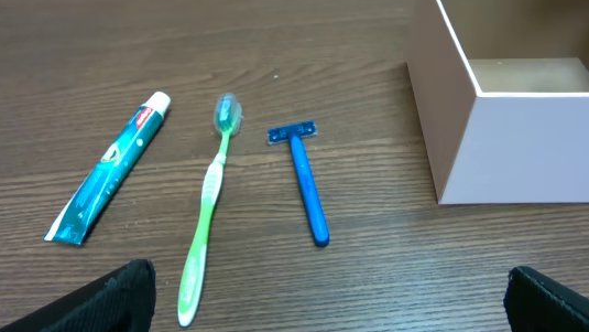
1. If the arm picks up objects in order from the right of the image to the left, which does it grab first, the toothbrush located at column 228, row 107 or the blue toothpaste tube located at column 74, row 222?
the toothbrush
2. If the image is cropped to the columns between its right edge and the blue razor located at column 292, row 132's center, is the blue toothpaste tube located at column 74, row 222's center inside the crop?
no
